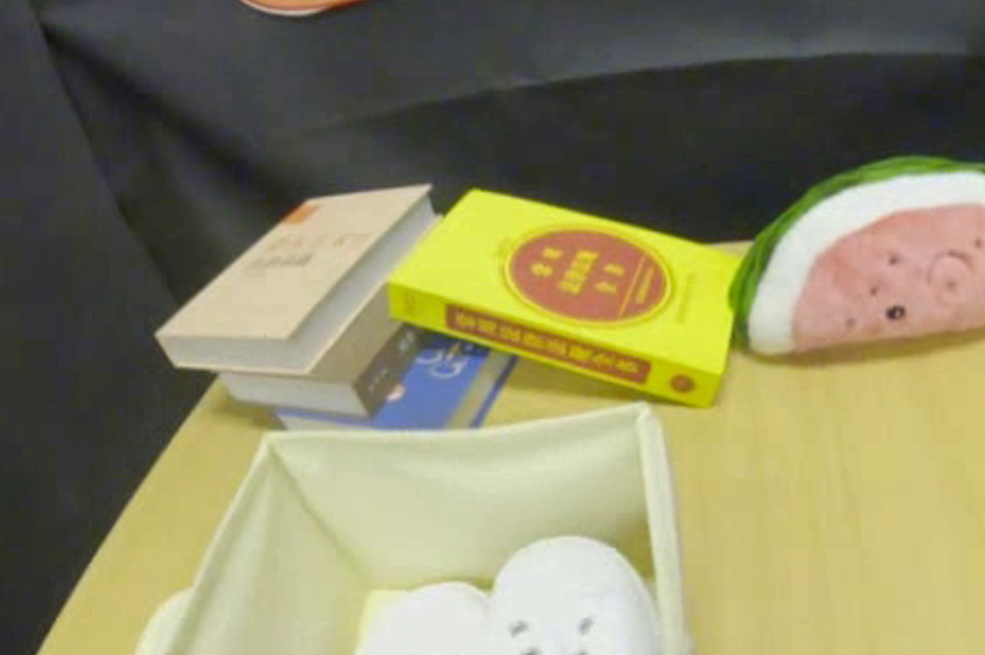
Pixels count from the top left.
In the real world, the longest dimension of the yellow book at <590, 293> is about 26.2 centimeters.
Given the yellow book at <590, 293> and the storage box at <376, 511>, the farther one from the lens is the yellow book.
